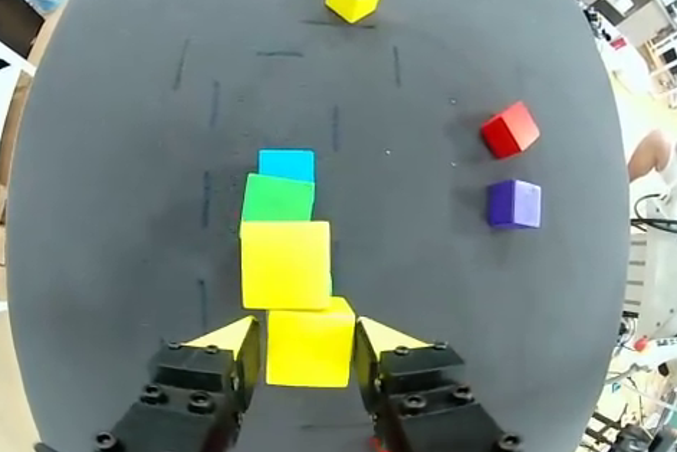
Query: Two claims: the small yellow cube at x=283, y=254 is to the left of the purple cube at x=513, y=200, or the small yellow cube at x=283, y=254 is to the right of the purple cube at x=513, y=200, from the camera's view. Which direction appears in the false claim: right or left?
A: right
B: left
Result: A
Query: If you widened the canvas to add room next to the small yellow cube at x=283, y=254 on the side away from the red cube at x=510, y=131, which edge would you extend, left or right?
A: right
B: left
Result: B
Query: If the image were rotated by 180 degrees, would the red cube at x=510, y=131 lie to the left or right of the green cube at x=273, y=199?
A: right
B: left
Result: B
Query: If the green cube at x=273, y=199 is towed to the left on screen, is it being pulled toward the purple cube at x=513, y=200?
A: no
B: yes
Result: A
